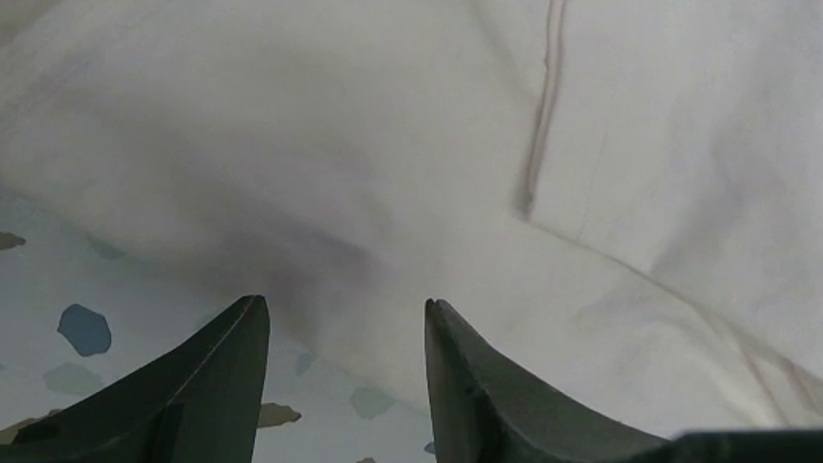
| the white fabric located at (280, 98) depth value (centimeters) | 15 |
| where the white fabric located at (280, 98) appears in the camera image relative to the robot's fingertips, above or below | above |
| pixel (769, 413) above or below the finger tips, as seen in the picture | below |
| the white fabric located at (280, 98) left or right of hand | left |
